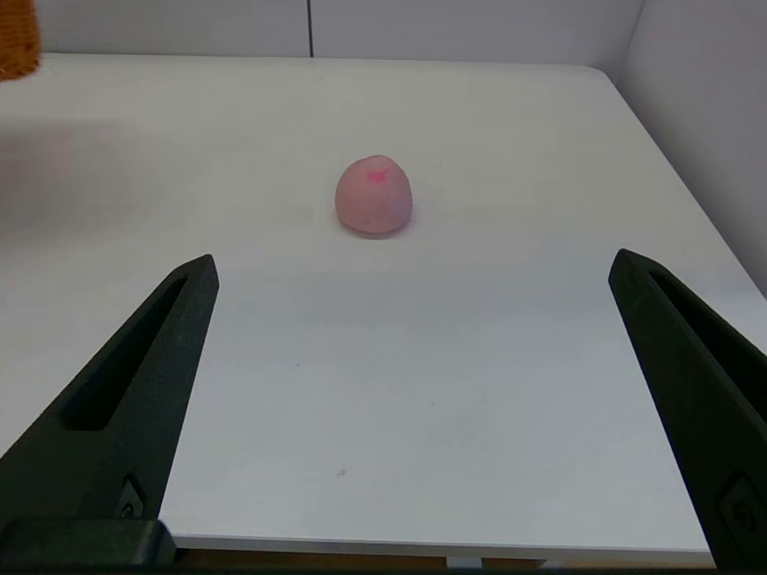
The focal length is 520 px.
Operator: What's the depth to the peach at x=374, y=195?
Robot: 37.2 cm.
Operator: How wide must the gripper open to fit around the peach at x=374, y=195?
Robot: 5.8 cm.
